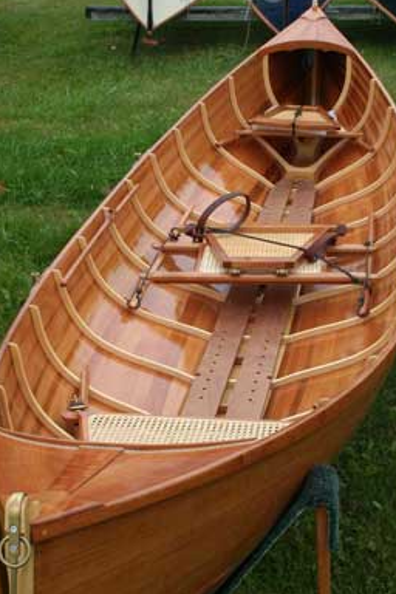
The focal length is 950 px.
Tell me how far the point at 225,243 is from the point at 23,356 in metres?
1.56

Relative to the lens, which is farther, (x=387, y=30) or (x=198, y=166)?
(x=387, y=30)

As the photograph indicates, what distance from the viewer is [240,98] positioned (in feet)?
21.6

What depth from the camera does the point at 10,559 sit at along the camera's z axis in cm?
207

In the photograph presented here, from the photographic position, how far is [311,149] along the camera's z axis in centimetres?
628

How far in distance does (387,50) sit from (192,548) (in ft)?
31.4

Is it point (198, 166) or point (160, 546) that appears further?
point (198, 166)

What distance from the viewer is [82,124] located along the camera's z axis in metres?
8.67

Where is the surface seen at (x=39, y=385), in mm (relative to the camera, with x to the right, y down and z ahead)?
(-560, 314, 3365)

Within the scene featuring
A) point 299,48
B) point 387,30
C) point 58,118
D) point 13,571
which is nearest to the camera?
point 13,571

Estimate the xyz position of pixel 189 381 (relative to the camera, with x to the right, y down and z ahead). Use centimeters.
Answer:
(-3, 34, 383)

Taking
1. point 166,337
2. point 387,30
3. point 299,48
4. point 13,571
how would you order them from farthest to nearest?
point 387,30 → point 299,48 → point 166,337 → point 13,571

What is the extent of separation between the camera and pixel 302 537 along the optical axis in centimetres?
378

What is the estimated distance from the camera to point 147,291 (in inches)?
175

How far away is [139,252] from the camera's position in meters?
4.71

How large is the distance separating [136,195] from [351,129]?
6.86 ft

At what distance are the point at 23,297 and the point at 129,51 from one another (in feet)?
21.1

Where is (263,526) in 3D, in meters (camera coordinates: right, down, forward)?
(0.19, 0.68, 2.80)

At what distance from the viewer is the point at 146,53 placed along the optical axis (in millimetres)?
11174

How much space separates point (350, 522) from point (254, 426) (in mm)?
888

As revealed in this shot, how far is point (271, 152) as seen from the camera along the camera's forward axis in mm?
6314

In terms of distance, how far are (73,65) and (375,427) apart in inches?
292
